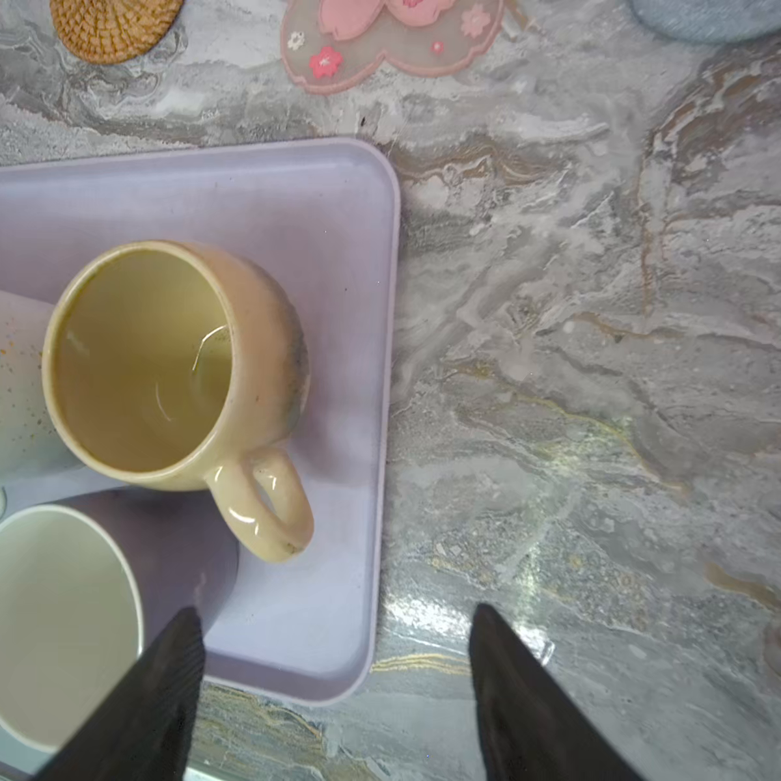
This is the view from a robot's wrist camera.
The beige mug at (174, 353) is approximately 10.4 cm in width.
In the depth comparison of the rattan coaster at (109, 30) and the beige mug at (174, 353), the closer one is the beige mug.
